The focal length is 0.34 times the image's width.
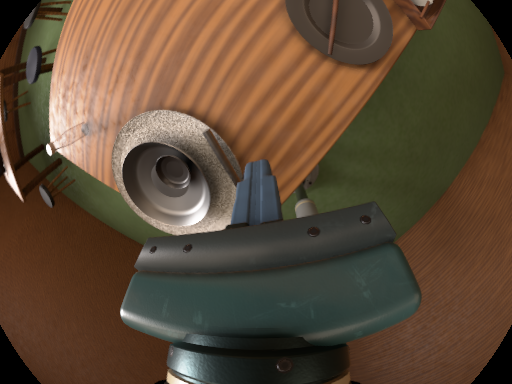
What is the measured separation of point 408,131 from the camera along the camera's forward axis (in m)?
0.999

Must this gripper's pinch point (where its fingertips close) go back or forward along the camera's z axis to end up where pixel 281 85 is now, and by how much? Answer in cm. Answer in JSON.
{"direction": "forward", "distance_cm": 16.4}

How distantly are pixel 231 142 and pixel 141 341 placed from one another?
2.193 metres

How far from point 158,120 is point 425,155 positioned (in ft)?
6.747

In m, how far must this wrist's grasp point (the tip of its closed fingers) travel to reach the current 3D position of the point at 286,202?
1.332

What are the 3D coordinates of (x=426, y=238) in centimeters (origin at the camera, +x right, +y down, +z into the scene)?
(222.9, 60.8, 142.6)

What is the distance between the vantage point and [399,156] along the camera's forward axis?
3.748ft

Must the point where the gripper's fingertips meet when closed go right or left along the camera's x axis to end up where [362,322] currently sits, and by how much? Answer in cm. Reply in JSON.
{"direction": "right", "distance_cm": 2.4}

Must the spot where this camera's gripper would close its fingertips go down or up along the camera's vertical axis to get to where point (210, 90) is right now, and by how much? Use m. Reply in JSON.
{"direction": "up", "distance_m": 0.201}

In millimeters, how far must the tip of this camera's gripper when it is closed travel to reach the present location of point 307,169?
315

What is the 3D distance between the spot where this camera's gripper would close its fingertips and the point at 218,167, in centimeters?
29.9

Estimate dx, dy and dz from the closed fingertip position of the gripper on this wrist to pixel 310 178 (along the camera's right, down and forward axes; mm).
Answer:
(406, -82, 1105)

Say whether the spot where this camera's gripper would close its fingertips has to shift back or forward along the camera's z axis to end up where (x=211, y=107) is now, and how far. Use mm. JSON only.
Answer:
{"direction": "forward", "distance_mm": 194}

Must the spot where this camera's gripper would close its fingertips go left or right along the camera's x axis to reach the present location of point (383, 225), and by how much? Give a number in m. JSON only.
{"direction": "right", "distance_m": 0.043}

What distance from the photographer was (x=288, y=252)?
0.178ft

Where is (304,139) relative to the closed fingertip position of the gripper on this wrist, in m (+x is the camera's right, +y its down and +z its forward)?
(0.112, -0.105, 0.236)

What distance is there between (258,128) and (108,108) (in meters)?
0.429

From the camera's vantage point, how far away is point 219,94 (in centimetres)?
32.9

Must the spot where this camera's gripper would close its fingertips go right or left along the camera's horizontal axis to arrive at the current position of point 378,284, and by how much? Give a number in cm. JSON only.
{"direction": "right", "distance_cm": 3.1}

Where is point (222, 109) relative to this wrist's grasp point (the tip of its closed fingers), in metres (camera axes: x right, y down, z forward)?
(-0.077, -0.163, 0.198)
